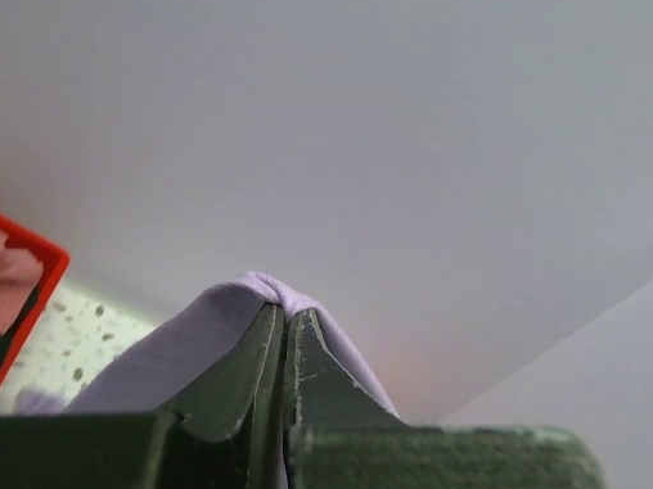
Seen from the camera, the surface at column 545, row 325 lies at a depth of 38.4 in.
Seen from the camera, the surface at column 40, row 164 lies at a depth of 25.1 in.
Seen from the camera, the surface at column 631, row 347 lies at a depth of 36.1 in.
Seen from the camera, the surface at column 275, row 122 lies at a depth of 25.2 in.
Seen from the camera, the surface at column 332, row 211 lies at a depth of 29.1 in.
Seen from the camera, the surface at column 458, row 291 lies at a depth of 34.9 in.
